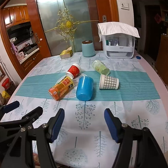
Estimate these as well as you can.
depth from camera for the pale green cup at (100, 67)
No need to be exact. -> about 42 centimetres
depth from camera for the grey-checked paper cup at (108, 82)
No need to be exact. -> about 33 centimetres
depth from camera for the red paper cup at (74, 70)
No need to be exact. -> about 44 centimetres
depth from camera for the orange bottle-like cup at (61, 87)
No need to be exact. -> about 35 centimetres
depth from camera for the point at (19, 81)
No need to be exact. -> about 123 centimetres
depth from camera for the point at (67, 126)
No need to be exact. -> about 26 centimetres
